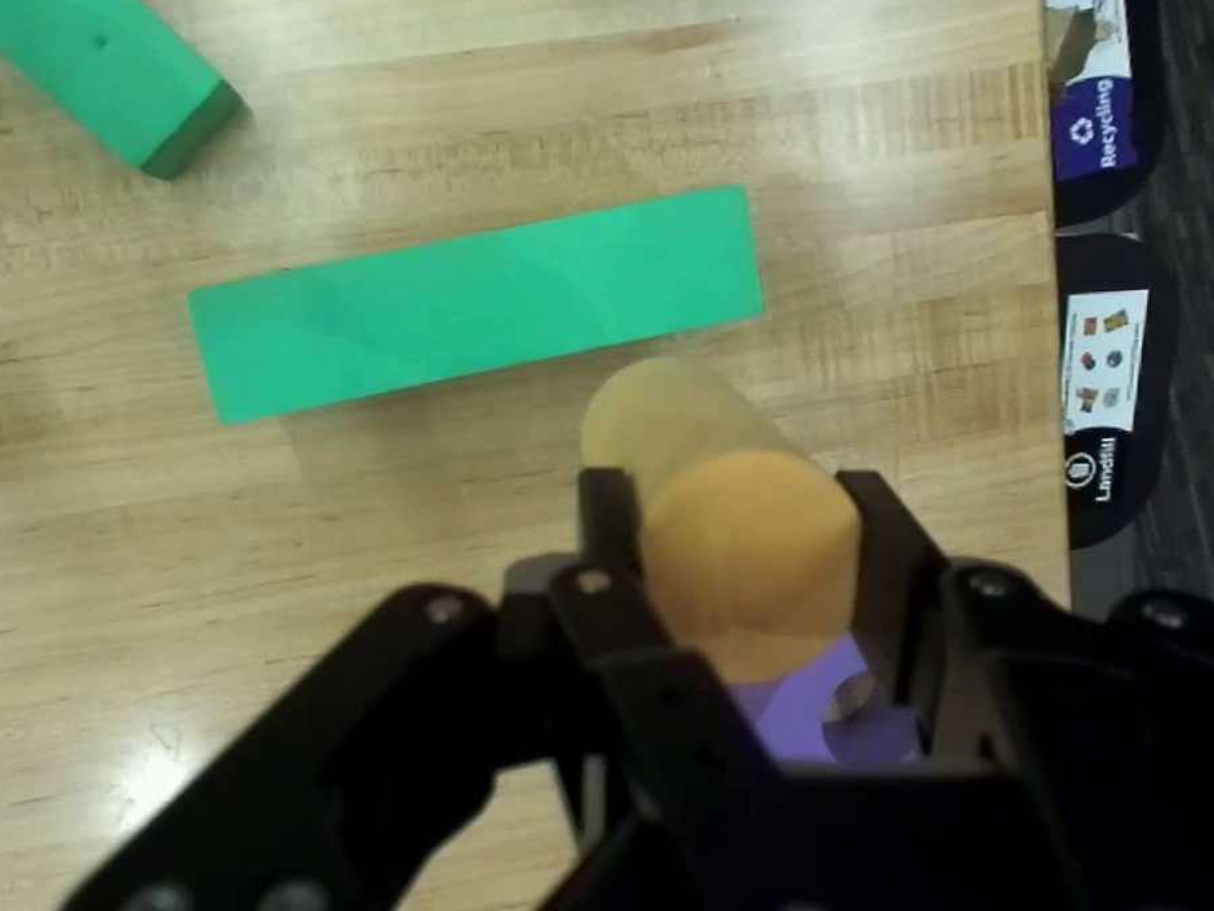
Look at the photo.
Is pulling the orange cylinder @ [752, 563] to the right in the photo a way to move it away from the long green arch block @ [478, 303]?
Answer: yes
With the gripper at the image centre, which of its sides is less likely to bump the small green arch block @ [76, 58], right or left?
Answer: right
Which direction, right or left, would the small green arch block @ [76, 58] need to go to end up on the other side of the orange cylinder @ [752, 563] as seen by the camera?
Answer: right
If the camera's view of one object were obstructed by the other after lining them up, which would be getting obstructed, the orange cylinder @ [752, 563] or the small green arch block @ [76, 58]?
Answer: the small green arch block
